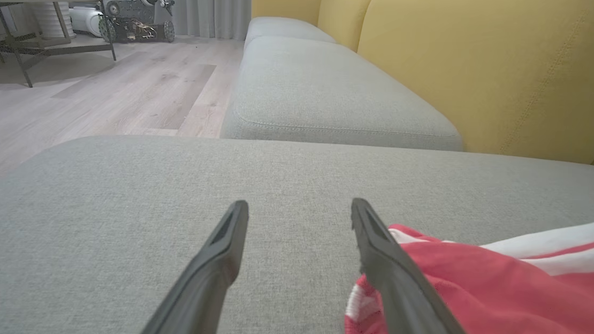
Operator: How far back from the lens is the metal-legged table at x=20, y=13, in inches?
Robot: Roughly 88.4 in from the viewpoint.
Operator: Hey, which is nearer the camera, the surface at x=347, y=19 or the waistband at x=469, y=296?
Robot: the waistband at x=469, y=296
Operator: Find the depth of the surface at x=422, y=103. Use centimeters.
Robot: 70.2 cm or so.
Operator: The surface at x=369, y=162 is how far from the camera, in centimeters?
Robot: The depth is 35.6 cm.
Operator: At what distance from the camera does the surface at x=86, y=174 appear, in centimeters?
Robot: About 27.9 cm from the camera.
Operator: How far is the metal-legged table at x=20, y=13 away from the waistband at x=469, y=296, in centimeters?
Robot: It's about 361.1 cm.
